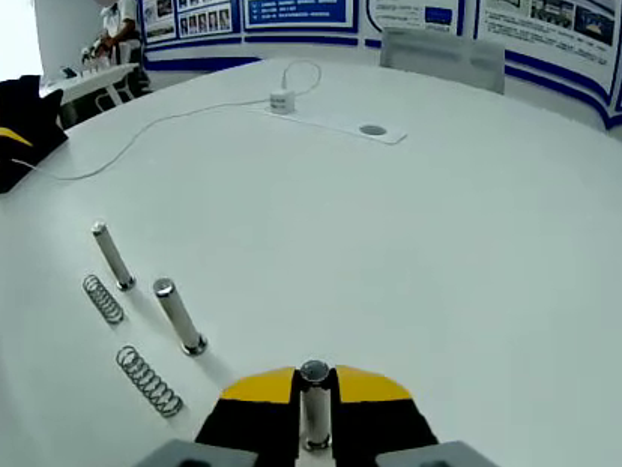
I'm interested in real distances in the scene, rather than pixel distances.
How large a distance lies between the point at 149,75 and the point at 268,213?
485.4 cm

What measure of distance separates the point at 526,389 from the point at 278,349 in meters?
0.158

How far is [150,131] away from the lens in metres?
0.498

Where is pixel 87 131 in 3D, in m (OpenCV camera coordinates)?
(-0.509, -0.225, 0.564)

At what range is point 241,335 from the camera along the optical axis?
0.191 metres

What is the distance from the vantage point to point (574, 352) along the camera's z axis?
0.510 ft

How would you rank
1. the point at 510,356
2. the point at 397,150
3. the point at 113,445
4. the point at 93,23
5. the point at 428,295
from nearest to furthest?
the point at 113,445
the point at 510,356
the point at 428,295
the point at 397,150
the point at 93,23

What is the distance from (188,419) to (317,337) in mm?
93

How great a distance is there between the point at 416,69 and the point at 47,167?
3.425 ft

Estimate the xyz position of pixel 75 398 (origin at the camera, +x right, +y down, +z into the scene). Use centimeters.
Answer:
(-15.2, 10.8, 14.2)

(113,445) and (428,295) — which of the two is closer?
(113,445)

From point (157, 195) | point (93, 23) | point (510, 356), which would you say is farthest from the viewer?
point (93, 23)

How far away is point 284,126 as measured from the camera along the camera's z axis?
0.469 meters

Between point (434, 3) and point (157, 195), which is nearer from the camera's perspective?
point (157, 195)

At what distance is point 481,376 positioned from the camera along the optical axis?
0.519 ft

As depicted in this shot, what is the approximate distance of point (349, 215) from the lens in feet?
0.941

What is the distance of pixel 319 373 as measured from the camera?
113 mm

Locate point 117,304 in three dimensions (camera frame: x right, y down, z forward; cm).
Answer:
(-14.1, 5.3, 19.7)

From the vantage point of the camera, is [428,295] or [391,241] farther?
[391,241]

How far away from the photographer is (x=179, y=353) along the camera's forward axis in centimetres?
17.8

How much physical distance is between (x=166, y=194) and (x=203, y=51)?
11.266ft

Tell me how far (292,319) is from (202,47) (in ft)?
11.918

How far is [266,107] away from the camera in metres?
0.556
